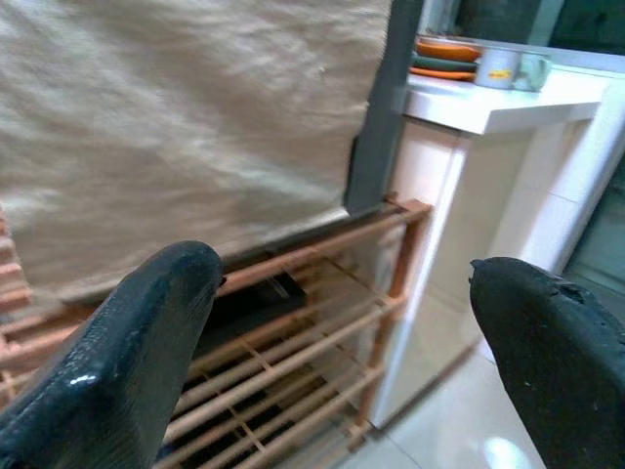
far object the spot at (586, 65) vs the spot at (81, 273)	The spot at (586, 65)
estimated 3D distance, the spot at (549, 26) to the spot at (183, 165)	41.5 inches
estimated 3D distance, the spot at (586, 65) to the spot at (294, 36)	34.0 inches
